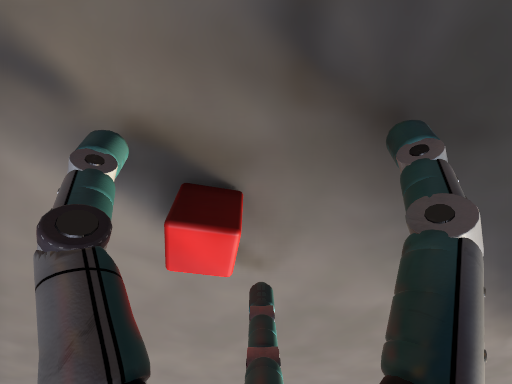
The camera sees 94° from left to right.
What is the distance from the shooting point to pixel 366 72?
10.3cm

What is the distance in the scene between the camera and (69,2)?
0.290 feet

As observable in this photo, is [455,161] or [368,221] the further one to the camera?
[368,221]

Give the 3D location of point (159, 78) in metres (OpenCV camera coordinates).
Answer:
(-0.042, -0.049, 0.103)

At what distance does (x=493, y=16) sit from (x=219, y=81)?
0.11 m

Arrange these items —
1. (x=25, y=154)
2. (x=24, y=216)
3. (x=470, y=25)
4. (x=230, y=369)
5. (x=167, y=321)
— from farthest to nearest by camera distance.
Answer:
(x=230, y=369)
(x=167, y=321)
(x=24, y=216)
(x=25, y=154)
(x=470, y=25)

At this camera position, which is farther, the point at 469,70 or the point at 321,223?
the point at 321,223

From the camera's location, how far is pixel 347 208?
0.476 ft

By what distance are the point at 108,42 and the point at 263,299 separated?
14.7cm

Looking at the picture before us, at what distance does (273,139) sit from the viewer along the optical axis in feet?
0.39

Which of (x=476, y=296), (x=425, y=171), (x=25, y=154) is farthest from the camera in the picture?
(x=25, y=154)

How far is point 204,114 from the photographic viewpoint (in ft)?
0.37

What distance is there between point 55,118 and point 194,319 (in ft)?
0.61

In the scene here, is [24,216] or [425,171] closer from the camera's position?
[425,171]

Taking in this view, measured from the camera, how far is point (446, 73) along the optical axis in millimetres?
103

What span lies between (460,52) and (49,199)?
0.22 meters

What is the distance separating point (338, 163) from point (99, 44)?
119mm

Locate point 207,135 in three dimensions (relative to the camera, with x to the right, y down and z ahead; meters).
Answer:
(-0.024, -0.028, 0.118)

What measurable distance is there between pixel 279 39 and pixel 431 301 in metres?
0.10

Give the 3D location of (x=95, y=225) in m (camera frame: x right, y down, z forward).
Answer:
(-0.041, 0.009, 0.061)

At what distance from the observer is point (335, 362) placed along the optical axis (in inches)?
10.75

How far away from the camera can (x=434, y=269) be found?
0.167 ft

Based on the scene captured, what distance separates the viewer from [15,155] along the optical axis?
12.3 cm
